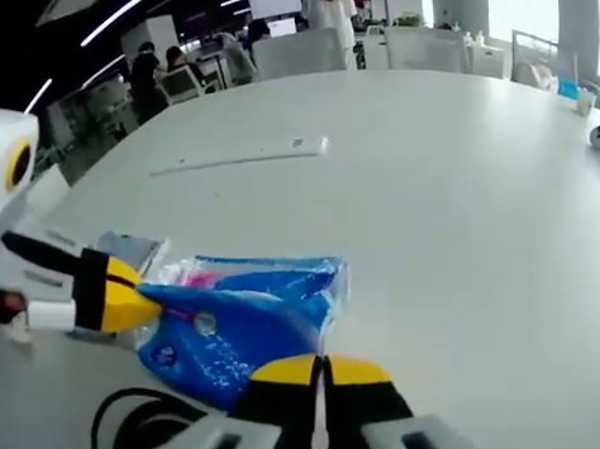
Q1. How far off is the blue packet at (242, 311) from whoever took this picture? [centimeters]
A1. 14.6 cm.

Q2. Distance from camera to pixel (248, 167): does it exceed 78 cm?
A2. Nope.

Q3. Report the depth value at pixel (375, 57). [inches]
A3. 89.1 in.

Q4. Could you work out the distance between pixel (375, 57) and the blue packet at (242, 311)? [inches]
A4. 113.3 in.

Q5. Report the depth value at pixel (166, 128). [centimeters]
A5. 64.5 cm.

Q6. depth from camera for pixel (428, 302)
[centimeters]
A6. 15.2 cm.

